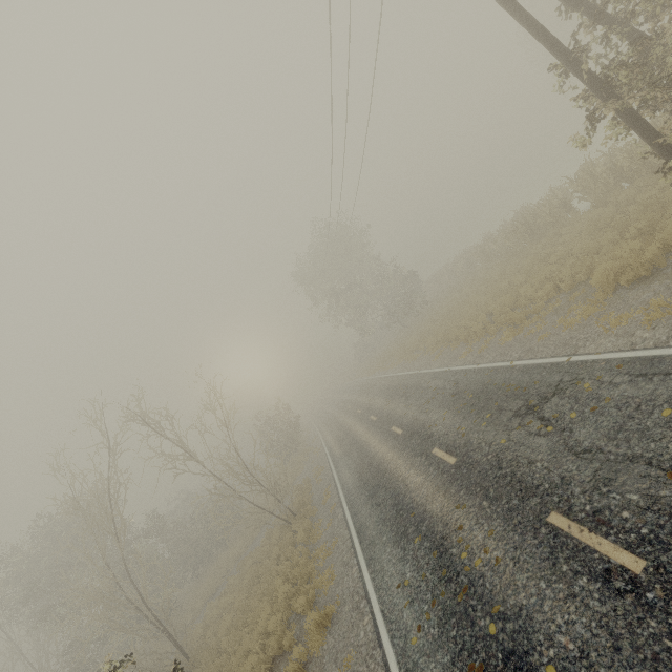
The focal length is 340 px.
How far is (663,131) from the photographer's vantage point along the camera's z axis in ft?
25.6

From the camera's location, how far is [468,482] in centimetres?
764

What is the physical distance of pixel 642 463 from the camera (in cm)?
474

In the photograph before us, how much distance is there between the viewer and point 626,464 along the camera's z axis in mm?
4918

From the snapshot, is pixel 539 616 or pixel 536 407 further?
pixel 536 407

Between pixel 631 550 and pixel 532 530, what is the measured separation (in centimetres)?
148

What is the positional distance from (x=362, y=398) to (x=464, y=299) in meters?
10.8

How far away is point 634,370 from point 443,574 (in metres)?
5.20

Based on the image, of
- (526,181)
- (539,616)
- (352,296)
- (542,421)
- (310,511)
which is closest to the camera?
(539,616)

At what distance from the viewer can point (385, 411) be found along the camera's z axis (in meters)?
18.2

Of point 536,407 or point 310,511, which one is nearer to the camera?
point 536,407

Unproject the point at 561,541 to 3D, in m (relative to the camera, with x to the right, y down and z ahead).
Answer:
(3.26, 2.97, 4.86)

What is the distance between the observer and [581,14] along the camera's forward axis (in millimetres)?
8688

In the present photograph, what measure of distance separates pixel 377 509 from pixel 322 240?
87.3 ft

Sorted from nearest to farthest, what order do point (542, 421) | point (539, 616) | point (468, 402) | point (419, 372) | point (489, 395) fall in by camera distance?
1. point (539, 616)
2. point (542, 421)
3. point (489, 395)
4. point (468, 402)
5. point (419, 372)

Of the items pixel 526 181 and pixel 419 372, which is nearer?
pixel 419 372

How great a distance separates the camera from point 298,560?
42.7 ft

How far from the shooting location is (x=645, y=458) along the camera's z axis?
4762 mm

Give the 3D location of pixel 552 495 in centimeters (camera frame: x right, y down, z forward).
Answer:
(358, 263, 555)

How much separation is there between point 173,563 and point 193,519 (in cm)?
331
